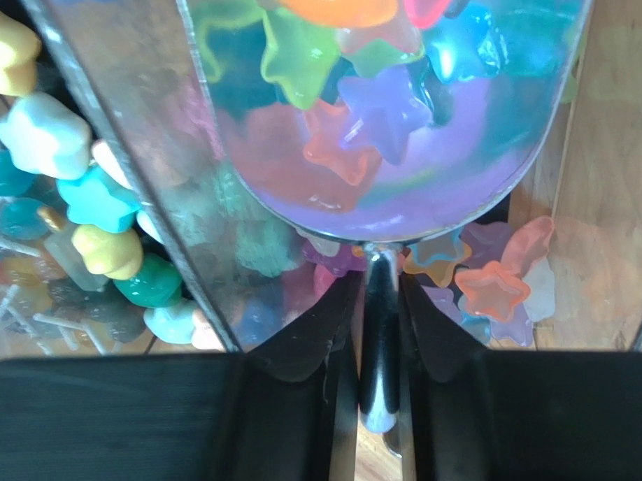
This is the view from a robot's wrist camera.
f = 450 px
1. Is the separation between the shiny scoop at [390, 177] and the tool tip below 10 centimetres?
Yes
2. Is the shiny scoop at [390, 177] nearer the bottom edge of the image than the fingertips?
No
